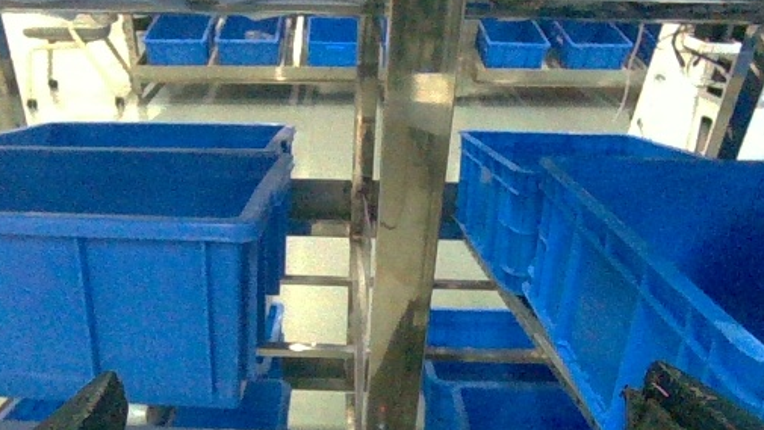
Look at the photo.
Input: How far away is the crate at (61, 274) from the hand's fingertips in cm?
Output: 44.9 centimetres
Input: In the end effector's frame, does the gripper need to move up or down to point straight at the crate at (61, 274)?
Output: down
